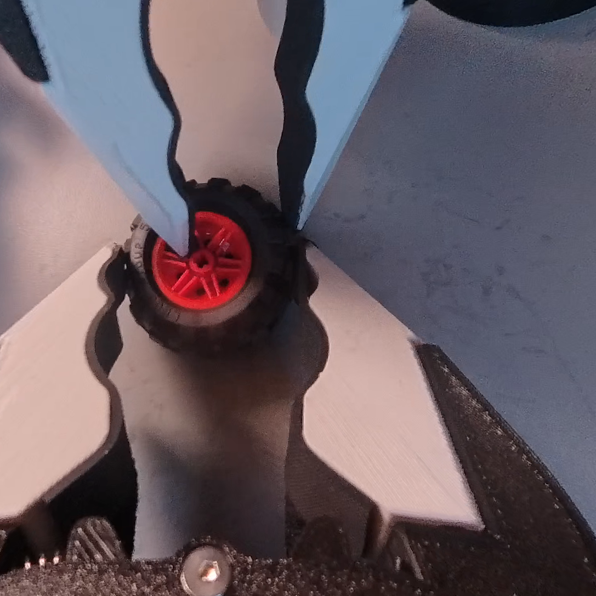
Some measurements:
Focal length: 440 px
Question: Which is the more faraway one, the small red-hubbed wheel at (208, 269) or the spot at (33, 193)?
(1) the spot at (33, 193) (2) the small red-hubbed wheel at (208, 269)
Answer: 1

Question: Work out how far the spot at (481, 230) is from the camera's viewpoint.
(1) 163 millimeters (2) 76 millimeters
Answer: 1

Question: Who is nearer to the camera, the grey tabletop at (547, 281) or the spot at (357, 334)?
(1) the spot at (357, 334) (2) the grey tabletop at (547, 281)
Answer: 1

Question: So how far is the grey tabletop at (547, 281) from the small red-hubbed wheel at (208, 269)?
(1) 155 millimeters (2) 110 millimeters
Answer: 2

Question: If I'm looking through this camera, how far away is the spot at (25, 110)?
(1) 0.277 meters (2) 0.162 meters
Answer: 2

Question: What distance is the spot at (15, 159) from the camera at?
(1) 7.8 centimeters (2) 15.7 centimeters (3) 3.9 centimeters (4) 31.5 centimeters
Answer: 2

